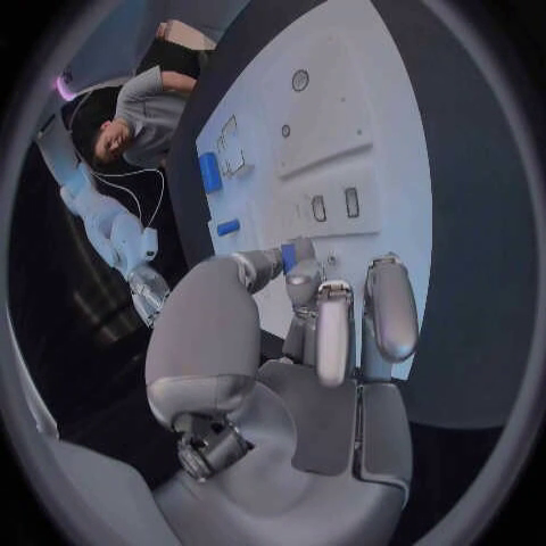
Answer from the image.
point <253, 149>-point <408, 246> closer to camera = Point <408, 246>.
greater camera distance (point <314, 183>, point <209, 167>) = Point <209, 167>.
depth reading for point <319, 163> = 0.144 m.
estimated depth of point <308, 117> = 0.128 m.
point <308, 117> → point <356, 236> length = 0.114 m.
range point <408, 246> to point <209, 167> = 0.310 m.
